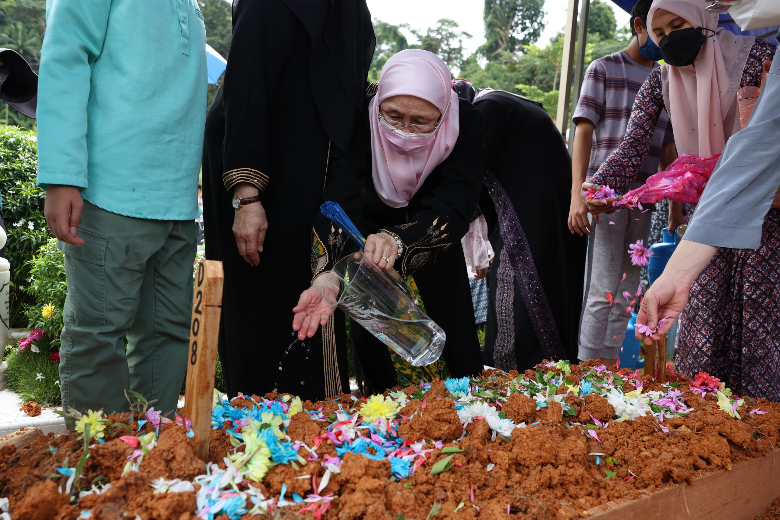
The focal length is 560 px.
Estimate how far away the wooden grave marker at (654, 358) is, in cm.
153.8
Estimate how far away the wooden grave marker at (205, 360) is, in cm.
88.5
